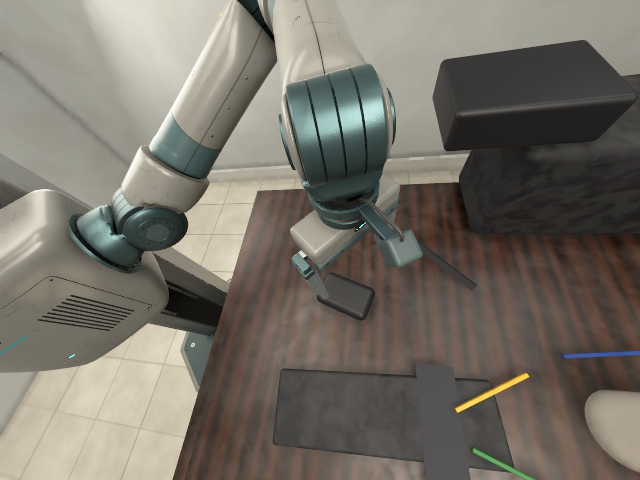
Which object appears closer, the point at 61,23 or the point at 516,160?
the point at 516,160

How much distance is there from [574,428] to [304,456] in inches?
20.28

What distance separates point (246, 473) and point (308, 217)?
0.572 m

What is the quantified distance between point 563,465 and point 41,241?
93.1 centimetres

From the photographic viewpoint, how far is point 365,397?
0.484 metres

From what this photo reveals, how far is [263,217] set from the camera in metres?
0.800

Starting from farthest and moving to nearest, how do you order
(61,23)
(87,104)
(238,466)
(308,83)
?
(87,104)
(61,23)
(238,466)
(308,83)

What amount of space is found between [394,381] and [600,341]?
0.437 meters

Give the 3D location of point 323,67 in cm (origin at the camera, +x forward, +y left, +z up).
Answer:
(16.5, -0.3, 12.5)

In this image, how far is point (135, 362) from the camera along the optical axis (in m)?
1.406

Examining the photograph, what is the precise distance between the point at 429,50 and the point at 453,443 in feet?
4.966

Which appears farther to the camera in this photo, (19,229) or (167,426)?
(167,426)

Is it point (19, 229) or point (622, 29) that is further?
point (622, 29)

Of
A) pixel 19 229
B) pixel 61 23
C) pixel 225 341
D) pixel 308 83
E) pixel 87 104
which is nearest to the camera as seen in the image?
pixel 308 83

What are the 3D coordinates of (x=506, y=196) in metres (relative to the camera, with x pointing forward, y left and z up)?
(0.491, -0.400, 0.093)

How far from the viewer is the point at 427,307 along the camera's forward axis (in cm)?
56.8

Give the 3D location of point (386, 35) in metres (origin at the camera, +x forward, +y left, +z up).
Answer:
(1.092, -0.317, 0.975)

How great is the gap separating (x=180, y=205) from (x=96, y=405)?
171.7 centimetres

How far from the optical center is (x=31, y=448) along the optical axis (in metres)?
1.272

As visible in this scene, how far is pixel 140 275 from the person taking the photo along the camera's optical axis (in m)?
0.476

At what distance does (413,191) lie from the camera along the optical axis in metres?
0.744

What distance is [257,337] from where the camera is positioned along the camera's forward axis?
0.604m

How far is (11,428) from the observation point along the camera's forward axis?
1343 mm
